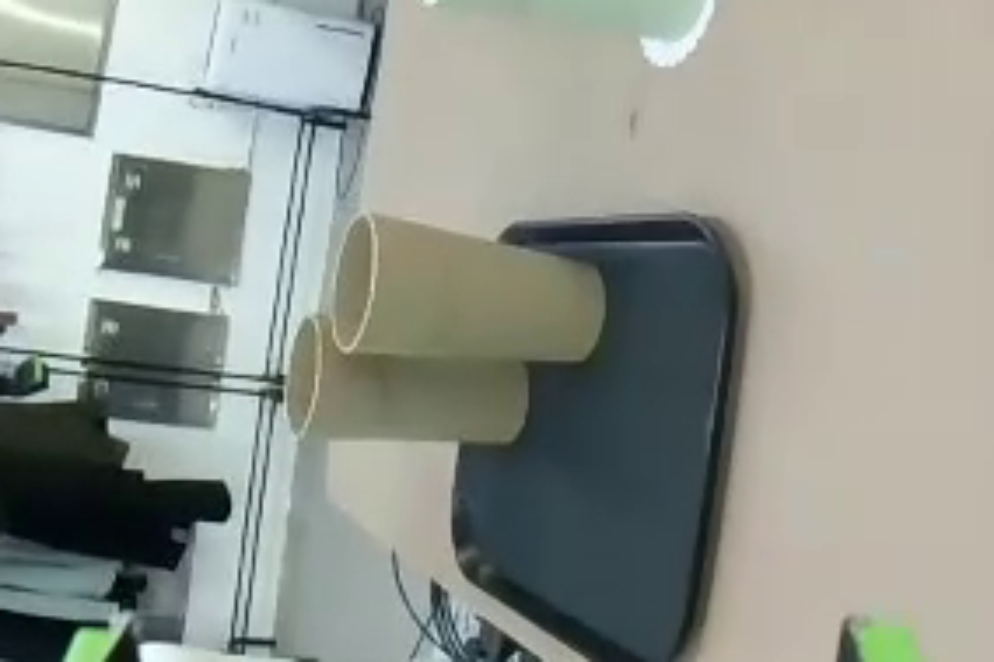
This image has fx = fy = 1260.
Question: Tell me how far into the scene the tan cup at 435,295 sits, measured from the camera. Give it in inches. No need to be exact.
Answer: Estimated at 29 inches.

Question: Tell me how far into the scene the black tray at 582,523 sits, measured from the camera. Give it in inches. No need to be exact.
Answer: Estimated at 31 inches.

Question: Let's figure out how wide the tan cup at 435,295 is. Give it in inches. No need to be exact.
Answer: Maybe 3 inches.

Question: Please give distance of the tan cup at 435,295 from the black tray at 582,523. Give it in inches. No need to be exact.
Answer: It comes to 7 inches.

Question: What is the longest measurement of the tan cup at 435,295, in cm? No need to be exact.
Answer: Approximately 17 centimetres.

